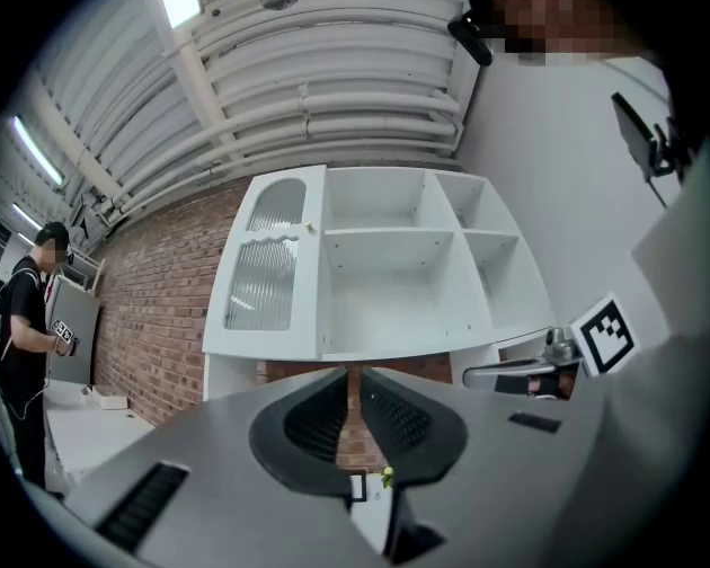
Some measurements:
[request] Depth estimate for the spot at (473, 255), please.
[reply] approx. 58.1 centimeters
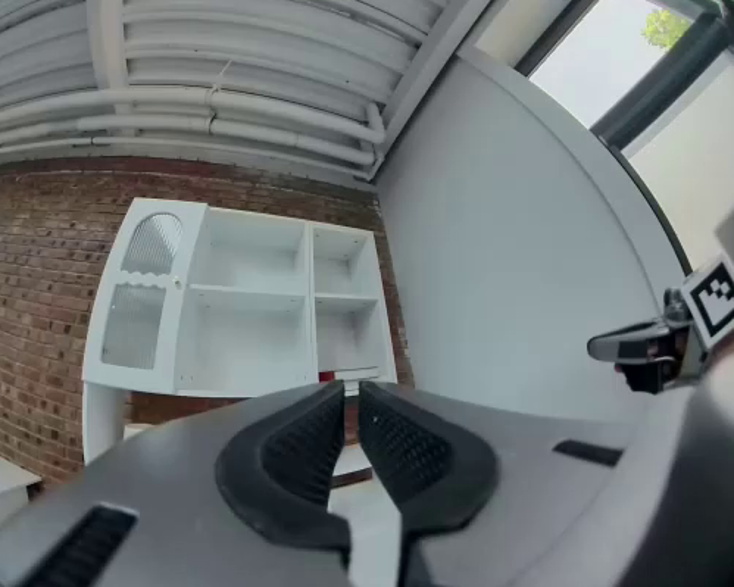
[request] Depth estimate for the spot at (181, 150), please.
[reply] approx. 96.7 centimeters
